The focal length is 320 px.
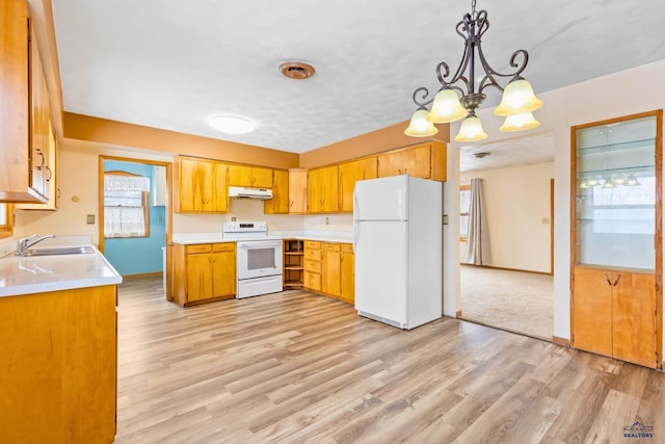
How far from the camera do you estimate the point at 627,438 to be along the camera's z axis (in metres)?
1.74

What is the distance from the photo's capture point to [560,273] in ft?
9.89

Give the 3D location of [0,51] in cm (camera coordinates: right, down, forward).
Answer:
(-138, -71, 132)

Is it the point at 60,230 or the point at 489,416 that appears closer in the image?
the point at 489,416

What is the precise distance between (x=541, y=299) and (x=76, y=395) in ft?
17.4

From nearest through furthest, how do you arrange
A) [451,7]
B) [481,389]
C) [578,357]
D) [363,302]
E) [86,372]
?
1. [86,372]
2. [451,7]
3. [481,389]
4. [578,357]
5. [363,302]

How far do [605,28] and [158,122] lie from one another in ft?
14.4

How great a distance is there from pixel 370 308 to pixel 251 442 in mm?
2222

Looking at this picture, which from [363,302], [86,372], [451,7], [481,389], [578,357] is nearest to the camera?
[86,372]

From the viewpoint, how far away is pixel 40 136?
170cm

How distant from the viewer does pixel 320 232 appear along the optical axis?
566cm

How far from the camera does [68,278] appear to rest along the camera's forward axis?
1501mm

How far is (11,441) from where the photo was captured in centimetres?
135

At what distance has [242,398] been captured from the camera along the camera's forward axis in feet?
6.91

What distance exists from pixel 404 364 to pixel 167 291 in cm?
366

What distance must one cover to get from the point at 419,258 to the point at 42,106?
333cm

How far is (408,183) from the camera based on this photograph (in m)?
3.41

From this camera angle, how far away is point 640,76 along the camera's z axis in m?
2.57

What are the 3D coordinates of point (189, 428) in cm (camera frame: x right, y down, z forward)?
(-82, 118, 181)

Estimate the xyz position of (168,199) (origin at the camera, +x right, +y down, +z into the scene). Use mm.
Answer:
(-2432, -340, 4695)

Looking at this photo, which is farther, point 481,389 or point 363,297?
point 363,297

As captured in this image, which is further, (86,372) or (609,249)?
(609,249)

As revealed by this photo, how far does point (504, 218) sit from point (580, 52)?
18.3 feet
